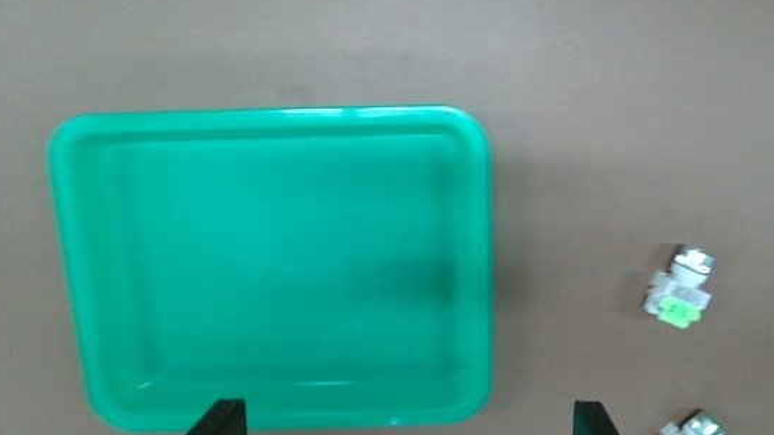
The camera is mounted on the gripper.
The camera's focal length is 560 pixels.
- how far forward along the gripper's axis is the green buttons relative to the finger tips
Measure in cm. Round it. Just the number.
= 29
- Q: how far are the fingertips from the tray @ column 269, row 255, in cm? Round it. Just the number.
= 33
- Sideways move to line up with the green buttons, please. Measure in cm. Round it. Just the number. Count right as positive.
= +20
